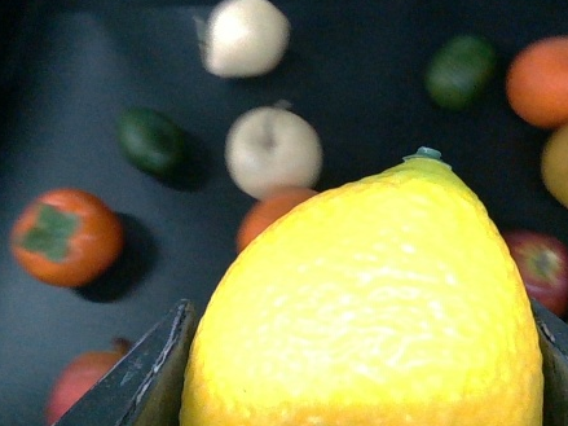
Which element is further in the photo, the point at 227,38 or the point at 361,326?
the point at 227,38

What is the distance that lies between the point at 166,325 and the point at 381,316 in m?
0.036

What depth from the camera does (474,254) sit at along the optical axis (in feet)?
0.260

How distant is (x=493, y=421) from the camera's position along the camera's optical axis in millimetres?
69

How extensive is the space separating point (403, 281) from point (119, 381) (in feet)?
0.140

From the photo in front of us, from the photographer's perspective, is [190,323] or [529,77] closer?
[190,323]

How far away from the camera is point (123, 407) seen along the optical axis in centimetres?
7.0

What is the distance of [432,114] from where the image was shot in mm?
534

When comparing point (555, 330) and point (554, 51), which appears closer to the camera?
point (555, 330)

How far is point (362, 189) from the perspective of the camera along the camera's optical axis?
0.088 metres

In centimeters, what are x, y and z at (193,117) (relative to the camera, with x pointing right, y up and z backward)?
(-10.0, 10.6, -57.4)

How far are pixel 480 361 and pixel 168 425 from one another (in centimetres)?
4.8

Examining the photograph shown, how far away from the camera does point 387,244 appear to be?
7.8 cm

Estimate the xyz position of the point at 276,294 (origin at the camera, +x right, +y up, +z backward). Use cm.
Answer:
(-0.1, -1.2, -7.8)

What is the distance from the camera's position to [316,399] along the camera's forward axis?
0.069 metres

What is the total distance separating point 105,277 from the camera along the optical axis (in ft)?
1.662

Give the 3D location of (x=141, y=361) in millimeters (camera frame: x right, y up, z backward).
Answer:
(-21, -22, -77)

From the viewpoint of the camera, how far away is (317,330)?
7.3 centimetres

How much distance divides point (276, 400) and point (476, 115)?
51.4 cm

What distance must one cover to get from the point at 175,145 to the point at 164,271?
0.404ft

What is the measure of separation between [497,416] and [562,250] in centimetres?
37.1
